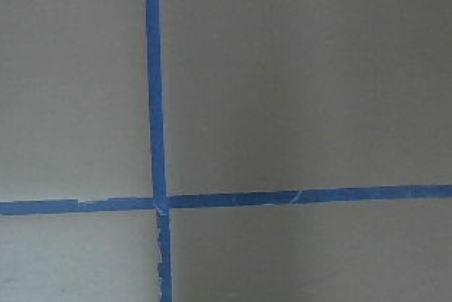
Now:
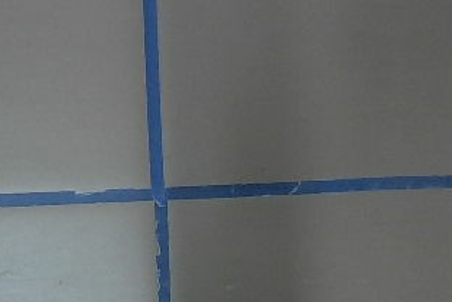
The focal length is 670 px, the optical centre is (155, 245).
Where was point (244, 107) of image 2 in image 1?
[246, 117]
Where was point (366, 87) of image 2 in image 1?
[366, 97]
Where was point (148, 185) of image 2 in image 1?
[149, 194]
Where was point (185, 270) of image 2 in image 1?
[187, 278]
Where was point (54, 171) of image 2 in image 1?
[57, 179]
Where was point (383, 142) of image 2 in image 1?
[383, 152]
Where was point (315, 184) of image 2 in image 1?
[316, 193]
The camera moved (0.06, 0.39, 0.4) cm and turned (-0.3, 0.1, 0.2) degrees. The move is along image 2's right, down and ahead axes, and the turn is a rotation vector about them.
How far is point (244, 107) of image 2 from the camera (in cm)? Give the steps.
Same point in image 1: (246, 117)
Lens distortion: small
Corrected for the turn = (246, 117) rotated by (0.3, -0.1, -0.2) degrees = (244, 113)
Disparity in y = 113 - 107 = 6 px, too small to triangulate
Depth by eye ≈ 50.1 cm
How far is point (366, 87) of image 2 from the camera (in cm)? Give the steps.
Same point in image 1: (366, 97)
Lens distortion: small
Corrected for the turn = (366, 97) rotated by (0.3, -0.1, -0.2) degrees = (364, 93)
Disparity in y = 93 - 87 = 6 px, too small to triangulate
Depth by eye ≈ 50.3 cm
